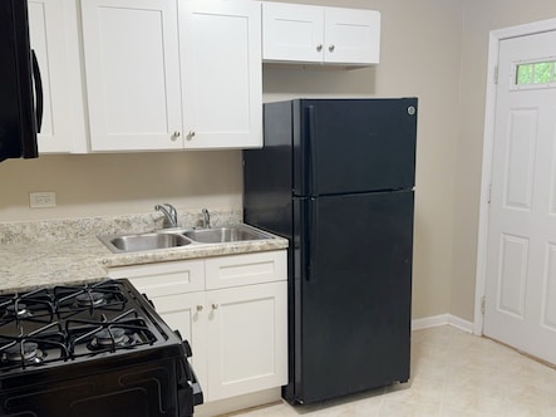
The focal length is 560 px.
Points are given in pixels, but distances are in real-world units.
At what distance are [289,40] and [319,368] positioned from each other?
5.73 feet

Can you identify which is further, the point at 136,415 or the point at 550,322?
the point at 550,322

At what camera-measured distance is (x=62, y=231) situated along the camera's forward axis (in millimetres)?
2936

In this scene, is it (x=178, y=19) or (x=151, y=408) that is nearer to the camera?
(x=151, y=408)

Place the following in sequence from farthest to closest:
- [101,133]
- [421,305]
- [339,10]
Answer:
[421,305] > [339,10] > [101,133]

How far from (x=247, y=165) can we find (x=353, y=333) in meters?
1.13

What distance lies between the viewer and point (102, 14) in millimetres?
2582

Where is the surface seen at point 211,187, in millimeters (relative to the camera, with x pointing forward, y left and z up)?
(3285, 393, 122)

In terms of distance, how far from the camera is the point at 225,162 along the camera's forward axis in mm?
3304

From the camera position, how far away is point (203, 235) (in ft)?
10.5

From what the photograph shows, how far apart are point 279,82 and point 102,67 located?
3.74 feet

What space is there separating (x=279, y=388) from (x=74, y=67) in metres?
1.97

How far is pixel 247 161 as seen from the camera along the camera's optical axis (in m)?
3.25

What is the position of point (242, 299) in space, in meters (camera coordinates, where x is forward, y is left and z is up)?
(2.82, 0.18, -0.46)

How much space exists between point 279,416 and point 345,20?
2193 millimetres

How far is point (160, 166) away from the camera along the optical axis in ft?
10.3

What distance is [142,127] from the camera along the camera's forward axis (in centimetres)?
274

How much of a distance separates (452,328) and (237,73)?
99.4 inches

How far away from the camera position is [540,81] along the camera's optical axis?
3457mm

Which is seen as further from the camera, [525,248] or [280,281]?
[525,248]

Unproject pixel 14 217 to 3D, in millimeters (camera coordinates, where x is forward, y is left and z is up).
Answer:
(2852, 1360, -49)

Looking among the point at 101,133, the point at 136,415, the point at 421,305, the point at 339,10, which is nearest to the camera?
the point at 136,415

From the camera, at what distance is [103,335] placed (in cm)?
138
